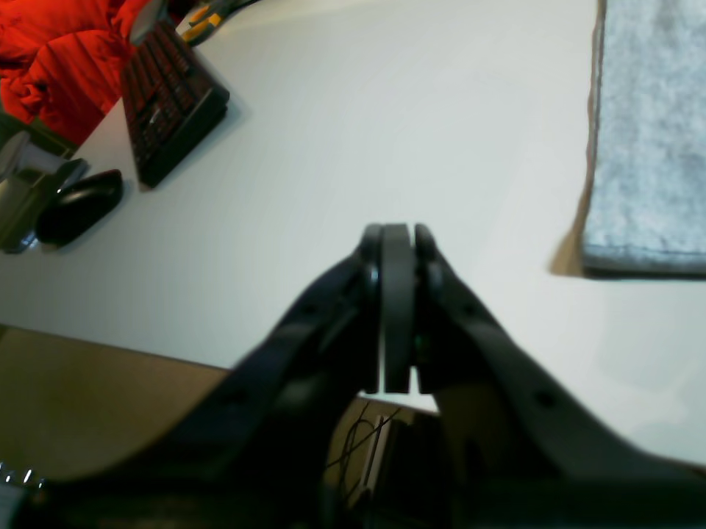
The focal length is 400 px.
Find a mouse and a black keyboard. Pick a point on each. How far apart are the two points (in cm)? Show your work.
Mouse: at (79, 206), depth: about 40.8 cm
Black keyboard: at (169, 103), depth: about 41.5 cm
Gap in the image plane: about 14.0 cm
Depth gap = 41.5 - 40.8 = 0.7 cm
Straight-line distance = sqrt(gap in the image plane^2 + depth gap^2) = sqrt(14.0^2 + 0.7^2) = 14.0 cm
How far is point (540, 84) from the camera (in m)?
0.222
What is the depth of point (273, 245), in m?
0.255
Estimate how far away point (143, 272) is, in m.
0.314
